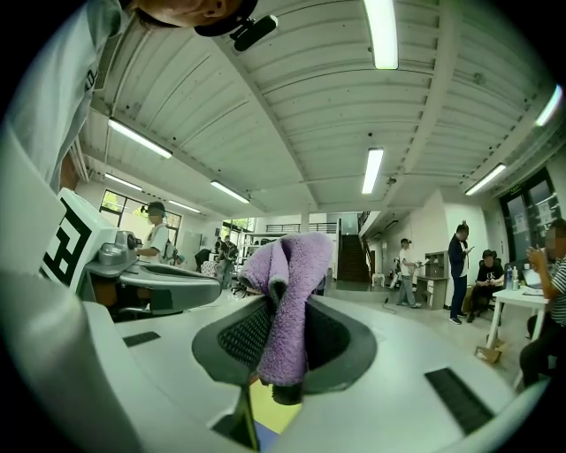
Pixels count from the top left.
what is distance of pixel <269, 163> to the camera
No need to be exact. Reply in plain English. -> Measured from the camera, pixel <269, 163> is 2.75 meters away.
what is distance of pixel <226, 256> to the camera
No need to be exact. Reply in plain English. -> Measured from the camera, pixel <226, 256> is 4.18 meters away.
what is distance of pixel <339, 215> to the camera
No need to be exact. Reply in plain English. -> Measured from the camera, pixel <339, 215> is 5.30 meters away.
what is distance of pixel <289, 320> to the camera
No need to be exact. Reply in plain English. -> Measured from the camera, pixel <289, 320> is 0.08 meters away.
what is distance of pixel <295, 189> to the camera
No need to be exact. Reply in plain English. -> Measured from the camera, pixel <295, 189> is 3.59 meters away.
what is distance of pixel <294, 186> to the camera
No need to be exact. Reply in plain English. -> Measured from the camera, pixel <294, 186> is 3.43 meters away.
